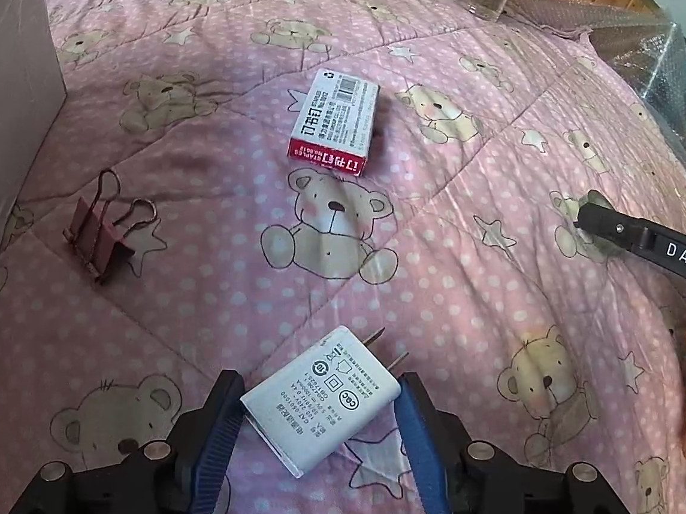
> Is the white charger narrow enough for the jaws at an opening of 15 mm?
a) Yes
b) No
b
> From the camera's view, to reach the dark red binder clip, which way must the white charger travel horizontally?
a) right
b) left
b
> Choose up or down. In the frame, which way is the dark red binder clip from the white charger?
a) down
b) up
b
